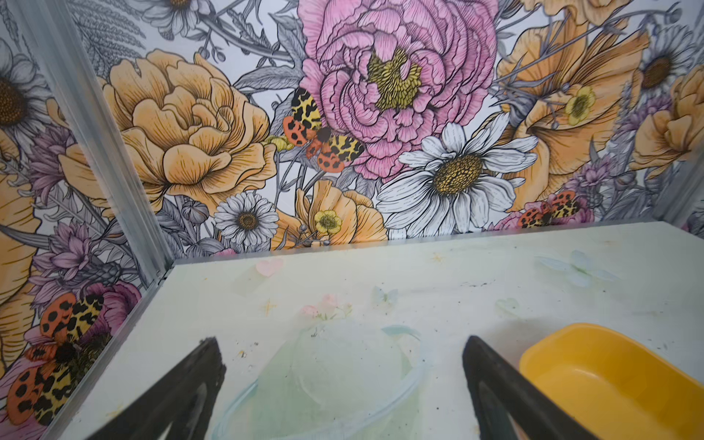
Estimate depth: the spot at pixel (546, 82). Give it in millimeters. 459
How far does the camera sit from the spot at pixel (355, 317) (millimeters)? 386
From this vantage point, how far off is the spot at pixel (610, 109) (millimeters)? 498
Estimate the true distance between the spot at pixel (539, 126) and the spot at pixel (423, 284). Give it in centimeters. 38.1
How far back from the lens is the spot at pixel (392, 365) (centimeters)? 32.4
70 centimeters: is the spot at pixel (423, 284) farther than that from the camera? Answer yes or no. No
